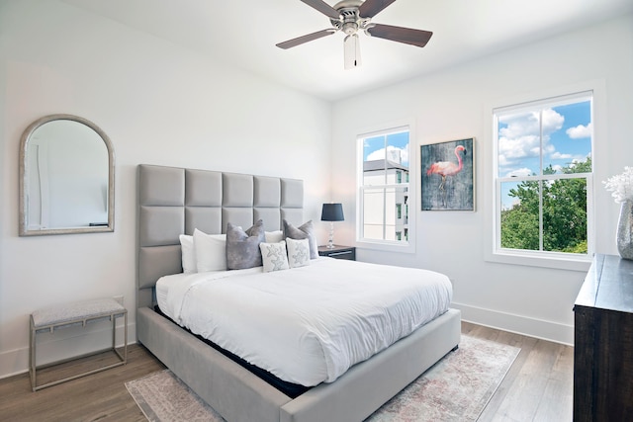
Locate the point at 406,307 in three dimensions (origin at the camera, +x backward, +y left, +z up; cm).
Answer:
(-224, -64, -68)

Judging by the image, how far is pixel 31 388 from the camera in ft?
7.40

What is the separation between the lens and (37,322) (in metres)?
2.22

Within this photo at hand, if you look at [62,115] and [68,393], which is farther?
[62,115]

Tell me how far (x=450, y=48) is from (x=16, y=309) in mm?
4539

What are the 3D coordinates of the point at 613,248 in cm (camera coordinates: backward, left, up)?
(-279, -260, -33)

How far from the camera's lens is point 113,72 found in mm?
2914

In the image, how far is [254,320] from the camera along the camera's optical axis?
1845 millimetres

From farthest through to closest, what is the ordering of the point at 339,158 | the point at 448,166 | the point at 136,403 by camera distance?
1. the point at 339,158
2. the point at 448,166
3. the point at 136,403

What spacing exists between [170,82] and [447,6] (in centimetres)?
269

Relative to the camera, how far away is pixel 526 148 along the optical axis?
3.45 m

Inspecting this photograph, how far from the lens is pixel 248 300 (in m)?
2.04

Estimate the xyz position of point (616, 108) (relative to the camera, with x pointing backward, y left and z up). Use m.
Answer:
(-2.82, -2.65, 0.91)

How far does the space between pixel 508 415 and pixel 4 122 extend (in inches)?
160

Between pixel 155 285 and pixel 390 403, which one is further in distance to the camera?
pixel 155 285

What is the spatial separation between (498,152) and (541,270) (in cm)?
133

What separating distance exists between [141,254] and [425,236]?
10.5ft

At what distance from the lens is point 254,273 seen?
2918mm

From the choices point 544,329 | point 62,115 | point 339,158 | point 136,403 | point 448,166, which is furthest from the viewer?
point 339,158

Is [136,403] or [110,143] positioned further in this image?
[110,143]

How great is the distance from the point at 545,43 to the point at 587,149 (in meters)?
1.12

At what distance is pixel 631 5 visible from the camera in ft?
8.60

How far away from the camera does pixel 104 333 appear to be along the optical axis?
2855 mm
